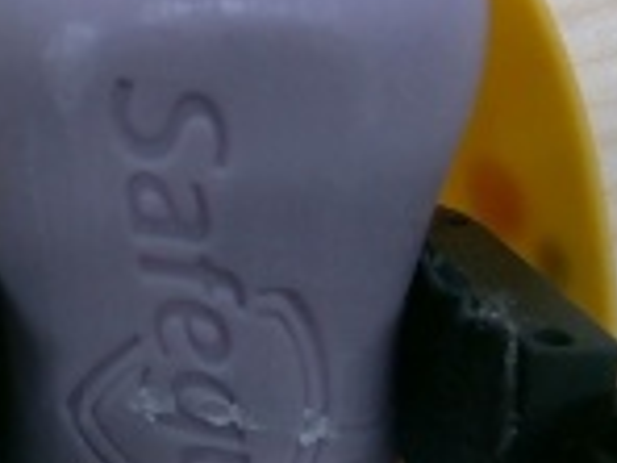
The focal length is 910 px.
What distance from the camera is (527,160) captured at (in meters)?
0.10

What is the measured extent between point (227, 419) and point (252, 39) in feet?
0.10

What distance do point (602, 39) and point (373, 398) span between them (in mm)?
97

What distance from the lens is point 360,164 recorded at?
0.07m

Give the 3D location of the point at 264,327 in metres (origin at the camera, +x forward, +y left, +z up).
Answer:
(0.070, 0.004, -0.007)

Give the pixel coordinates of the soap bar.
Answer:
(214, 218)

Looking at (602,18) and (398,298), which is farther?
(602,18)

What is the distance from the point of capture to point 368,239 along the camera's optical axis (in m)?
0.07

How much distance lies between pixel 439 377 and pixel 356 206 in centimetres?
2.0

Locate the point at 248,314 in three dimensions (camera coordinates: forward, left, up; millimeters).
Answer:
(69, 5, -6)

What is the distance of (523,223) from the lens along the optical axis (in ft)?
0.30

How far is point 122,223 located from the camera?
0.07 m

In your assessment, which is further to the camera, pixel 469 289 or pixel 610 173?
pixel 610 173

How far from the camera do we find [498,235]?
9.2 cm

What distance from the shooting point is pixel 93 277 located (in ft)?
0.22

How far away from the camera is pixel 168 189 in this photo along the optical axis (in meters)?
0.07

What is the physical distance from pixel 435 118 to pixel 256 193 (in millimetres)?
16
